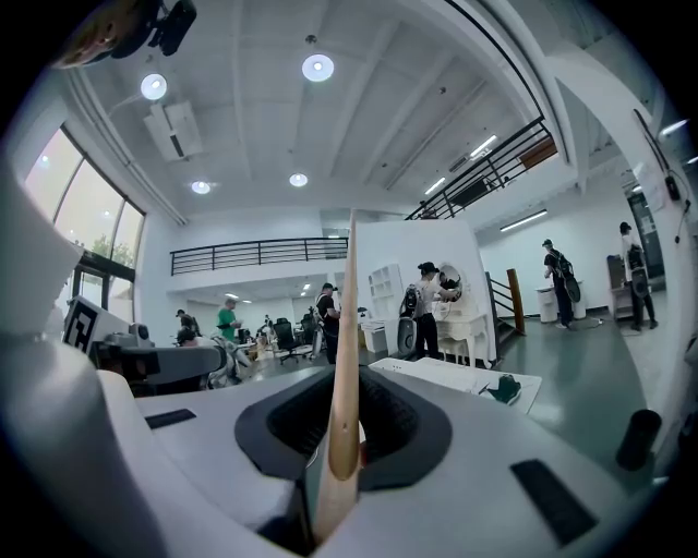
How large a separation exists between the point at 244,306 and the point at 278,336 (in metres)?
2.032

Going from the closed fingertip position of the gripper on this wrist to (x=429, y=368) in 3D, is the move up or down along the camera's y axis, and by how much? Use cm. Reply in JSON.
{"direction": "down", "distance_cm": 22.0}

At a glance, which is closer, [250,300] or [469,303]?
[469,303]

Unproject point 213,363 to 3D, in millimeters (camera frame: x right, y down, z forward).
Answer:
(-136, 80, 128)

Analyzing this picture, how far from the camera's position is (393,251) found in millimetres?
3410

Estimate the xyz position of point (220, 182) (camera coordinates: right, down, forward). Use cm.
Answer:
(-388.8, -309.0, 378.9)

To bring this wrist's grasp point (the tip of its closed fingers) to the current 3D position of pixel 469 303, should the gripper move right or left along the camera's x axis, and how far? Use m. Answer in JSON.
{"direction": "right", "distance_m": 1.679}

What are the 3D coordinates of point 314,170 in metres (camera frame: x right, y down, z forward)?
(-1.071, -3.548, 4.498)

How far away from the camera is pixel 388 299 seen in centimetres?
348.7

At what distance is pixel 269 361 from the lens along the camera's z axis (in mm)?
3694

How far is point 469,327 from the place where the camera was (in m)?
1.693

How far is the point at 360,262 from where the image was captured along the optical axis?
451.3cm

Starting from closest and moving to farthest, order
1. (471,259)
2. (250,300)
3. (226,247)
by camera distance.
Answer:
(471,259)
(226,247)
(250,300)

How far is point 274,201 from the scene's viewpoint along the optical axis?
464.3 centimetres

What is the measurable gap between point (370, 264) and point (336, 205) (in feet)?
8.622

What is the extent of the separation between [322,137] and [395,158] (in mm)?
2374

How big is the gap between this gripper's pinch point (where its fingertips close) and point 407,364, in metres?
0.539

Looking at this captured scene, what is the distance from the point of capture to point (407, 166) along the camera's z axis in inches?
182.35

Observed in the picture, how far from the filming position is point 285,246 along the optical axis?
4.663m

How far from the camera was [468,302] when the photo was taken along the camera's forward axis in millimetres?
2001

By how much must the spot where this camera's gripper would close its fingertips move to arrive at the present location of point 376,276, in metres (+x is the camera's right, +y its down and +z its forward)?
(0.658, -0.236, 3.717)

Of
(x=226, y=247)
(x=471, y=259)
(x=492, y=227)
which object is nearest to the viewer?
(x=471, y=259)

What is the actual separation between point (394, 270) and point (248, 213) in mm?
4662

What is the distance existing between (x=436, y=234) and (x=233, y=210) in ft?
18.321

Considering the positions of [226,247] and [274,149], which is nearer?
[274,149]

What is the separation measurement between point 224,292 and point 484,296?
6139 mm

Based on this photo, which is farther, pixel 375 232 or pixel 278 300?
pixel 278 300
